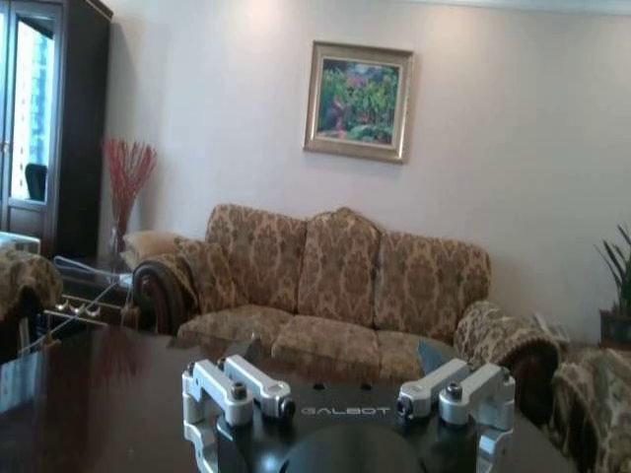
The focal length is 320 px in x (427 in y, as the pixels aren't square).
1. How far is the spot at pixel (140,386) from the spot at pixel (499,207)?
1. 5.05 m
2. 2.46 m
2. 2.46 m
2. Camera-to-spot at pixel (188,289) range?
1. 0.92 m
2. 1.85 m
3. 0.23 m
4. 0.46 m
2. 1.85 m
3. Please verify whether the lens is less than 2 m from the spot at pixel (537,204).
1. No
2. Yes
1. No
4. Please verify whether the lens is less than 5 m from the spot at pixel (499,207).
1. No
2. Yes
2. Yes
5. ok so the spot at pixel (228,230) and the spot at pixel (266,321), which one is further away from the camera in this shot
1. the spot at pixel (228,230)
2. the spot at pixel (266,321)
1. the spot at pixel (228,230)
6. Range to the spot at pixel (554,144)?
1. 3.43 m
2. 2.36 m
3. 4.97 m
4. 7.20 m
2. 2.36 m
7. Compute the depth of the spot at pixel (140,386) in camera coordinates.
1. 0.96 m
2. 1.85 m
1. 0.96 m
